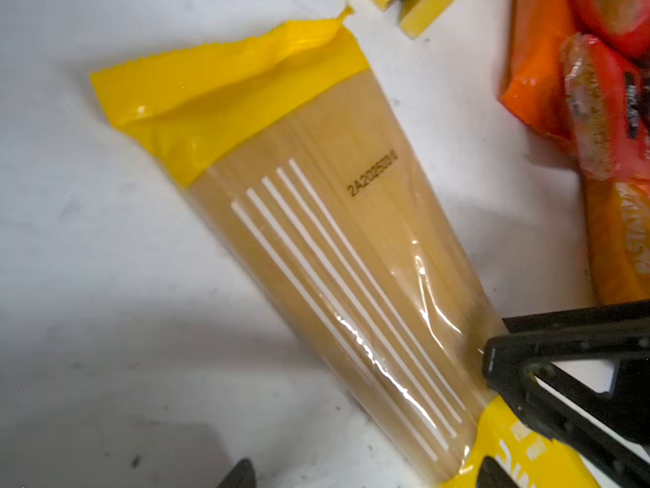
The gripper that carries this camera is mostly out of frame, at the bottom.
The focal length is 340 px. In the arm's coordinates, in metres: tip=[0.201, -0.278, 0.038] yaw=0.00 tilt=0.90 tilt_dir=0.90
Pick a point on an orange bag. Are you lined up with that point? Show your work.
Orange bag: pixel (544, 25)
Spot straight below the gripper: (308, 451)
Offset right in the image ≈ 0.157 m
Offset up in the image ≈ 0.236 m
Image right, in the arm's axes = (cos(yaw), sin(yaw)) = (cos(0.00), sin(0.00)) = (1.000, 0.000)
Image up, in the arm's axes = (-sin(yaw), cos(yaw)) = (0.000, 1.000)
Move = offset right × image right + offset up × image up = 0.157 × (1.000, 0.000) + 0.236 × (0.000, 1.000) = (0.157, 0.236) m
New position = tip + move = (0.201, -0.278) + (0.157, 0.236) = (0.358, -0.042) m
Length of the move = √(0.157² + 0.236²) = 0.283 m
Lined up (within 0.02 m)? 0.283 ≥ 0.02, so no
